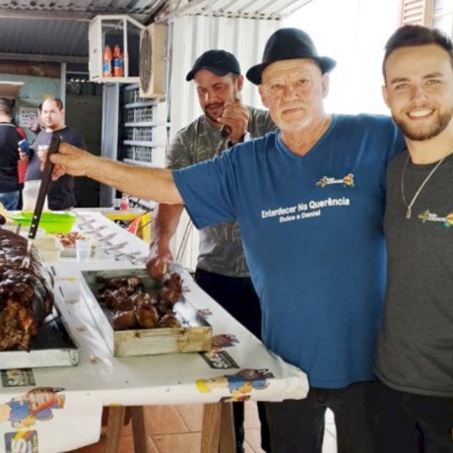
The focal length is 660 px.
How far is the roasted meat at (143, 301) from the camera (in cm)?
231.8
